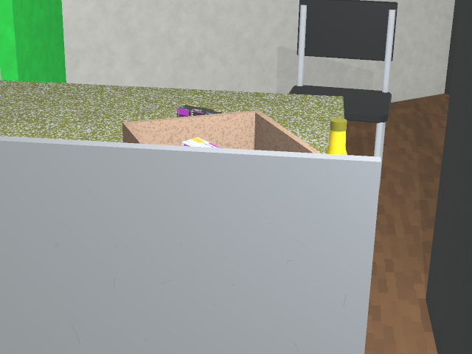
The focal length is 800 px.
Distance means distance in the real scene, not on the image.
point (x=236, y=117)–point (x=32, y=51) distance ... 1.5 m
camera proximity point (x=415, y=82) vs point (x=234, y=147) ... Point (x=234, y=147)
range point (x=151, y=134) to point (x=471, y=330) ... 0.9 m
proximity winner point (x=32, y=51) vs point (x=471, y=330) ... Point (x=471, y=330)
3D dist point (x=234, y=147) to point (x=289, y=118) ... 0.6 m
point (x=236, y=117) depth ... 1.7 m
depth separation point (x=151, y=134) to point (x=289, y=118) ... 0.6 m
